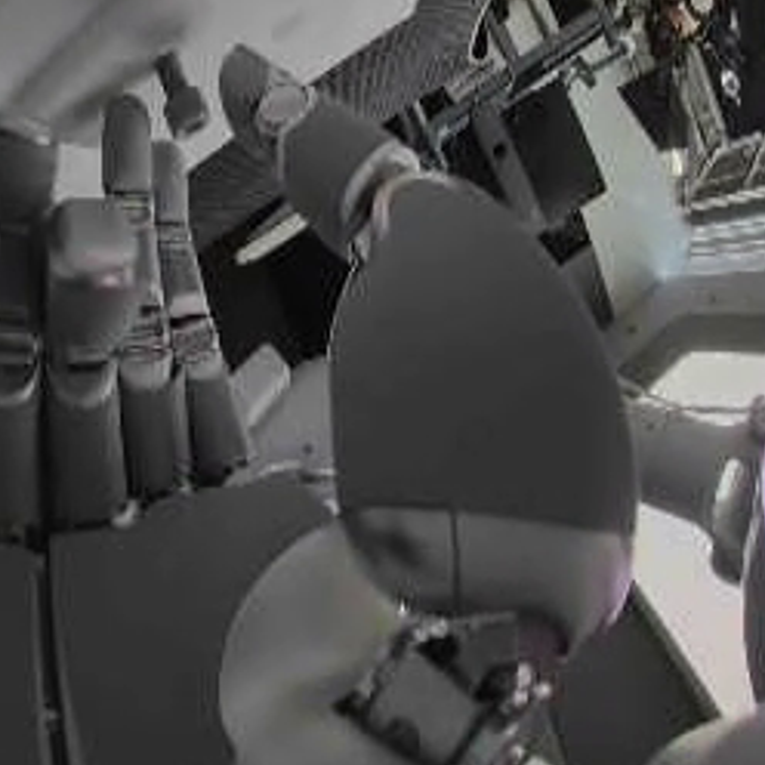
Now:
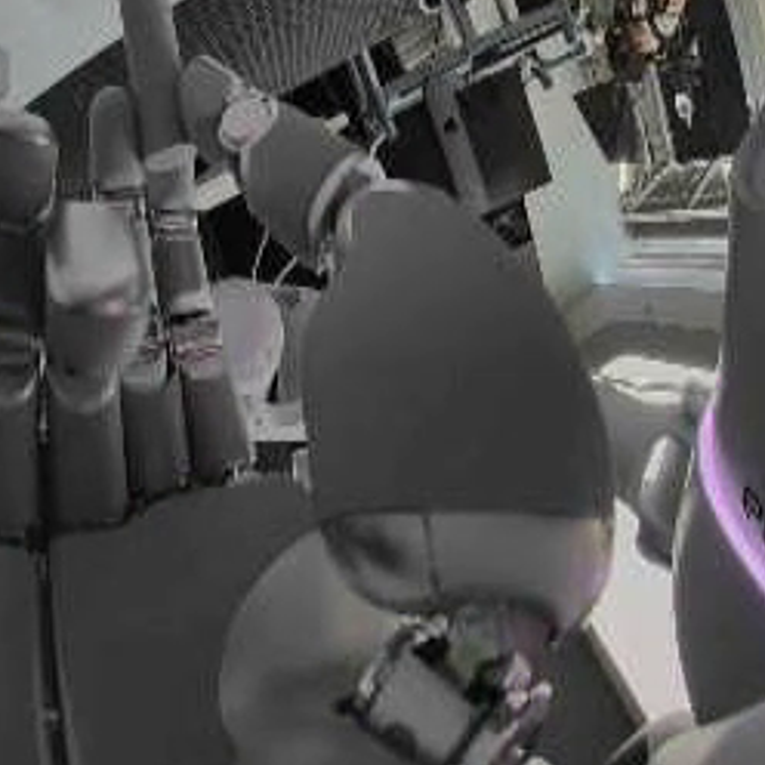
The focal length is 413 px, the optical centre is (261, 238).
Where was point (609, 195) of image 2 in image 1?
[664, 188]
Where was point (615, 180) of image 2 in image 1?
[669, 169]
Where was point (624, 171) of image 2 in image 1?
[677, 158]
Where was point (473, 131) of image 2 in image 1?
[523, 152]
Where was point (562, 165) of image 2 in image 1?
[614, 168]
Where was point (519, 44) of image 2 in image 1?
[561, 57]
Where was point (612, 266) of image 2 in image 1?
[674, 260]
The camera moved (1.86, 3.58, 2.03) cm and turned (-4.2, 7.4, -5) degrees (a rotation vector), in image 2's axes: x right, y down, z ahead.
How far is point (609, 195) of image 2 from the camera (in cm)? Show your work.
In image 1: (664, 188)
Lens distortion: too large to triangulate
Depth ≈ 277.2 cm
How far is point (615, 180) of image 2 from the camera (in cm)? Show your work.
In image 1: (669, 169)
Lens distortion: too large to triangulate
Depth ≈ 271.3 cm
